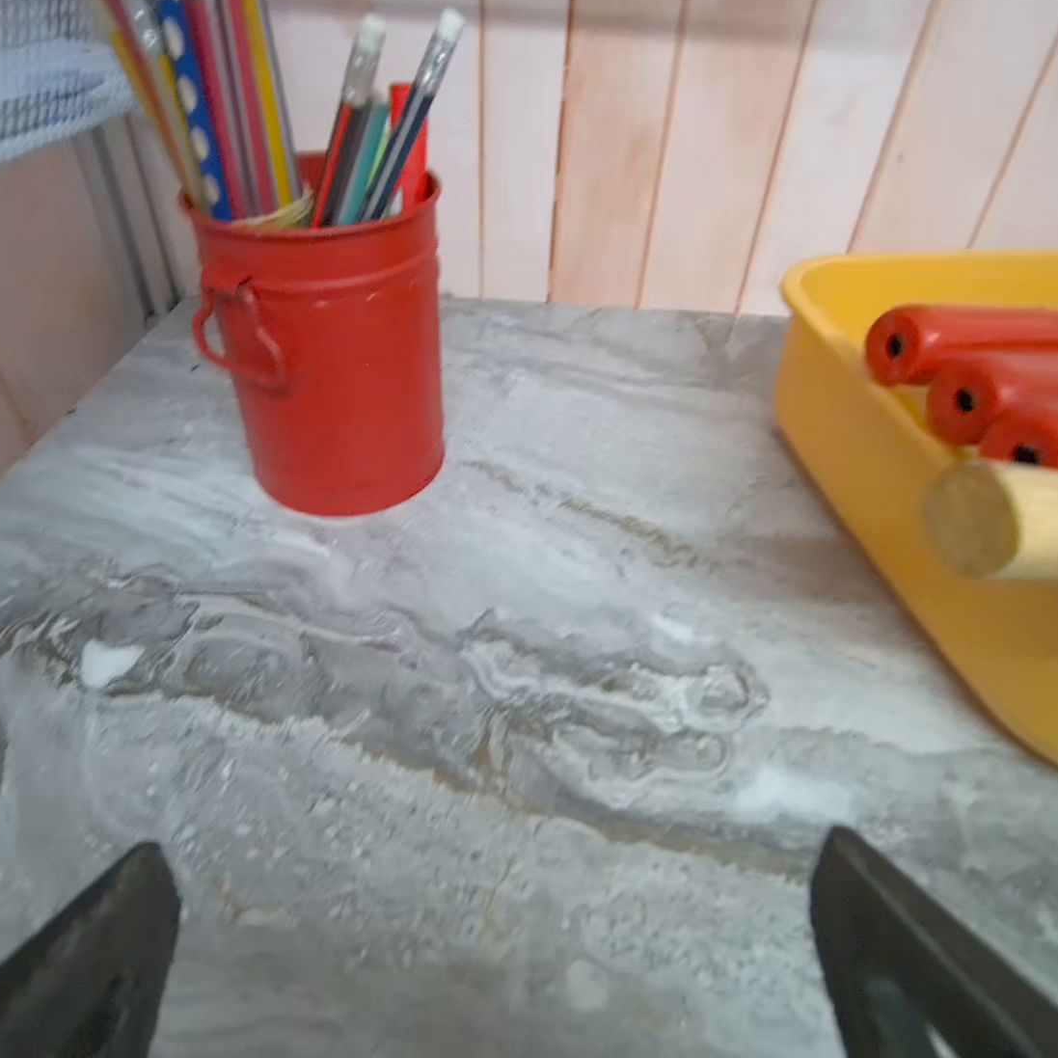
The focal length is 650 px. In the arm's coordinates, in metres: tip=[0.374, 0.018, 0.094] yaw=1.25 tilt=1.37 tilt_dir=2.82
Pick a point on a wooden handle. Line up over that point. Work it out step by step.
Wooden handle: pixel (1020, 521)
Going straight down, the gripper lands at: (489, 1042)
Gap right in the image ~ 0.107 m
Gap up in the image ~ 0.057 m
Image right, in the arm's axes = (cos(yaw), sin(yaw)) = (cos(1.25), sin(1.25)) = (0.315, 0.949)
Image up, in the arm's axes = (-sin(yaw), cos(yaw)) = (-0.949, 0.315)
Move = gap right * image right + gap up * image up = 0.107 * (0.315, 0.949) + 0.057 * (-0.949, 0.315) = (-0.020, 0.119) m
Goal = tip + move = (0.374, 0.018) + (-0.020, 0.119) = (0.354, 0.137) m
Length of the move = sqrt((-0.020)**2 + 0.119**2) = 0.121 m
Lined up to begin with (within 0.02 m)? 0.121 >= 0.02, so no
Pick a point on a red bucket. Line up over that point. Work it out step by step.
Red bucket: pixel (326, 300)
Going straight down, the gripper lands at: (489, 1042)
Gap right in the image ~ -0.057 m
Gap up in the image ~ 0.169 m
Image right, in the arm's axes = (cos(yaw), sin(yaw)) = (cos(1.25), sin(1.25)) = (0.315, 0.949)
Image up, in the arm's axes = (-sin(yaw), cos(yaw)) = (-0.949, 0.315)
Move = gap right * image right + gap up * image up = -0.057 * (0.315, 0.949) + 0.169 * (-0.949, 0.315) = (-0.178, -0.001) m
Goal = tip + move = (0.374, 0.018) + (-0.178, -0.001) = (0.196, 0.017) m
Length of the move = sqrt((-0.178)**2 + (-0.001)**2) = 0.178 m
Lined up to begin with (within 0.02 m)? 0.178 >= 0.02, so no
